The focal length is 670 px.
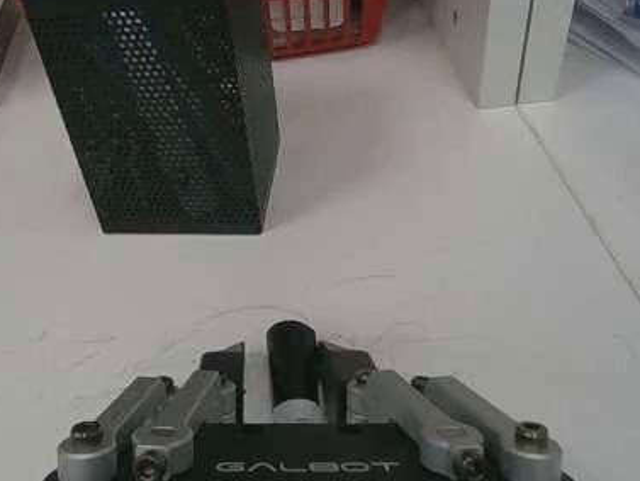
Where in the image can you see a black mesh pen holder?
[165, 65]

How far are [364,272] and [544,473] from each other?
13.9 cm

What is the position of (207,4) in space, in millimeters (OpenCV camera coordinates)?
(-36, -76, 207)

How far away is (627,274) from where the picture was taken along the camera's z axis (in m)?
0.254

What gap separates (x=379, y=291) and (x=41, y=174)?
0.587ft

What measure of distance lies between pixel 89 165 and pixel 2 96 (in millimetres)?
162

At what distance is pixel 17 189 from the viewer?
30.7 centimetres

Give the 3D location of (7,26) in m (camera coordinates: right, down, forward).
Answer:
(-0.210, -0.144, 0.422)

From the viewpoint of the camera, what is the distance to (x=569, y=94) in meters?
0.338

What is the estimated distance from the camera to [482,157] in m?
0.307

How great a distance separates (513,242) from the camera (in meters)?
0.268

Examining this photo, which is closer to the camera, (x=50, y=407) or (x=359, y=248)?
(x=50, y=407)

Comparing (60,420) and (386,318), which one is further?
(386,318)

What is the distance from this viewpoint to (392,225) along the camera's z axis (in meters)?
0.278

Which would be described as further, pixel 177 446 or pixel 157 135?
pixel 157 135

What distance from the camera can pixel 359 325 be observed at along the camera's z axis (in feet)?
0.793

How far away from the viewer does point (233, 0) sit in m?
0.216

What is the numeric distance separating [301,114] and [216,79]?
11.8 centimetres
